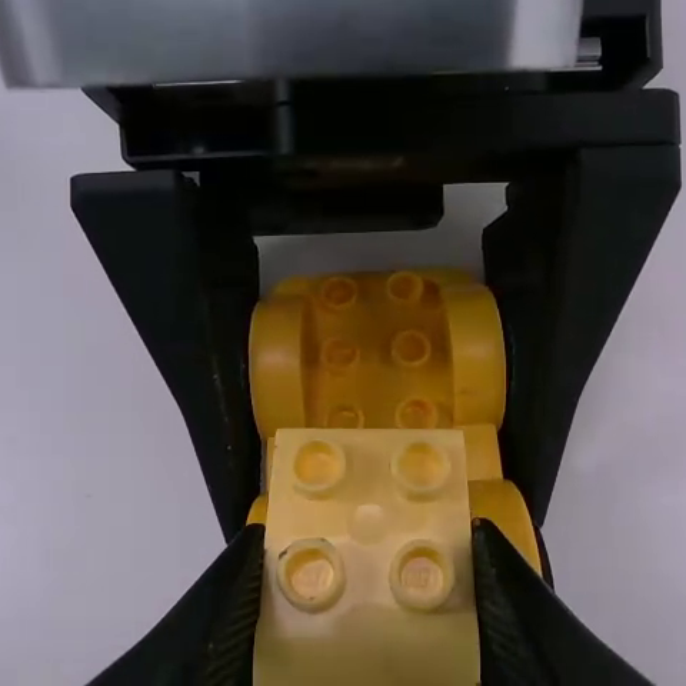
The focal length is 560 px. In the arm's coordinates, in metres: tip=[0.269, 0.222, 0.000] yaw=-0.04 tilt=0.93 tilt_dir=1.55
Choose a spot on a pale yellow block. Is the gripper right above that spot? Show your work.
Pale yellow block: at (368, 629)
Where the gripper would land: (365, 555)
Gap right in the image ≈ 0.000 m
Gap up in the image ≈ -0.012 m
Image right, in the arm's axes = (cos(yaw), sin(yaw)) = (cos(-0.04), sin(-0.04)) = (0.999, -0.040)
Image up, in the arm's axes = (-sin(yaw), cos(yaw)) = (0.040, 0.999)
Move = gap right * image right + gap up * image up = 0.000 * (0.999, -0.040) + (-0.012) * (0.040, 0.999) = (0.000, -0.012) m
Goal = tip + move = (0.269, 0.222) + (0.000, -0.012) = (0.269, 0.210) m
Length of the move = sqrt(0.000^2 + (-0.012)^2) = 0.012 m
Lined up (within 0.02 m)? 0.012 < 0.02, so yes
